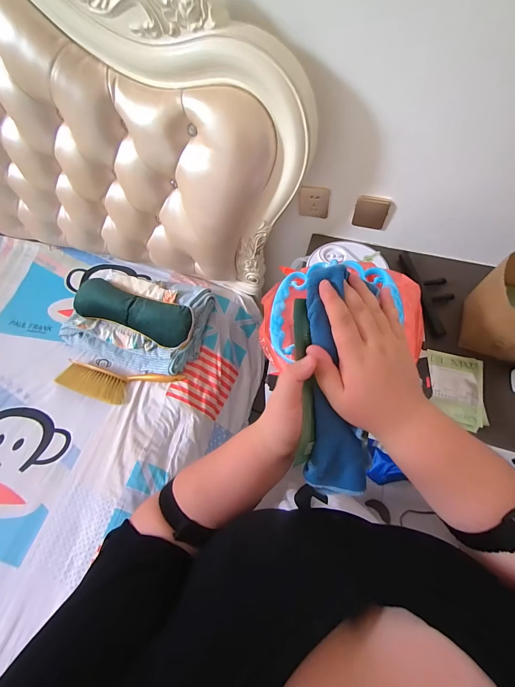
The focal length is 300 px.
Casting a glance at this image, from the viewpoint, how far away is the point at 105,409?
92.4 cm

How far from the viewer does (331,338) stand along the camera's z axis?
10.87 inches

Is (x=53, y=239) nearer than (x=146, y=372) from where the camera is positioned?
No

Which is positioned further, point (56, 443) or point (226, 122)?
point (56, 443)

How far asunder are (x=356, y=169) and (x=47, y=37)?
28.98 inches

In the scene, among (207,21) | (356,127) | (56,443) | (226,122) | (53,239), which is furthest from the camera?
(53,239)

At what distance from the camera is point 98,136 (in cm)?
74.7

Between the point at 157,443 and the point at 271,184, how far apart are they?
771 mm

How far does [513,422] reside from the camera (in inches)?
26.08

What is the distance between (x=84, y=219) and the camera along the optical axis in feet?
3.41

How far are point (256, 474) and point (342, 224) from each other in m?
0.83

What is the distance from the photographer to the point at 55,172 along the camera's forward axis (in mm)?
894

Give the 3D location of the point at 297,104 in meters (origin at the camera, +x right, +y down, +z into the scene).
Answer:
(0.077, -0.463, 0.585)

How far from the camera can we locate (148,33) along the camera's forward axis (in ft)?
1.86

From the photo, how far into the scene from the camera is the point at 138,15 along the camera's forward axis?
0.55 meters

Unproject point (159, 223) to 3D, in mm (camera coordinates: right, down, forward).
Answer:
(-309, -381, 956)

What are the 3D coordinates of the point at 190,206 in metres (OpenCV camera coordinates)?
(-0.178, -0.363, 0.801)

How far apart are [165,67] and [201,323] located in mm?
634

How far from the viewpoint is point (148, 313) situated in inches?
37.91

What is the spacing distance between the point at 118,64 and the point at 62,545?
1.13 metres

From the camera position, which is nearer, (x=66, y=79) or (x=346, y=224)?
(x=66, y=79)

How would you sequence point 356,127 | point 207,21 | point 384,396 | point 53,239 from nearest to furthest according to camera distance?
point 384,396
point 207,21
point 356,127
point 53,239

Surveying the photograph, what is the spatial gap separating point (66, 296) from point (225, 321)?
751mm
